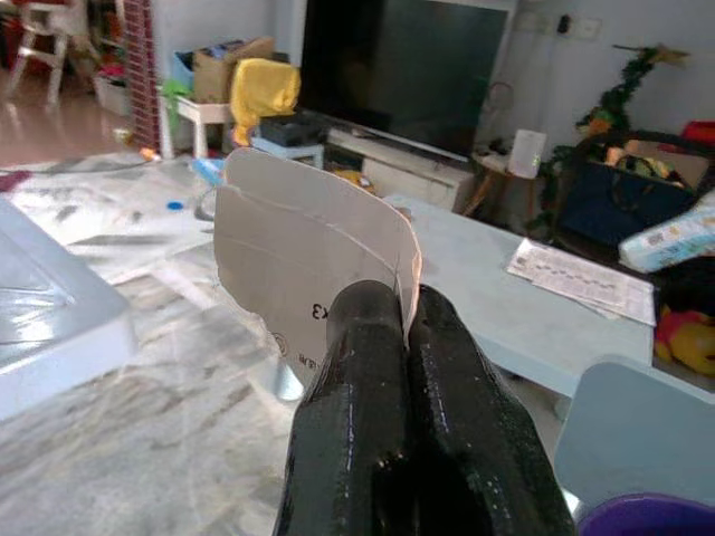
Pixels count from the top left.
(1) Less than 61 cm from the camera: is that where the spot at (632, 252) is? (Y/N)
Solution: N
(2) What's the z-distance of the spot at (37, 444) from the camera?
Solution: Approximately 103.3 cm.
(3) In this image, which is closer: the spot at (504, 394) or the spot at (158, 503)?
Solution: The spot at (504, 394) is nearer.
(4) Who's farther from the camera here, the spot at (103, 366) or the spot at (612, 342)?
Solution: Probably the spot at (612, 342).
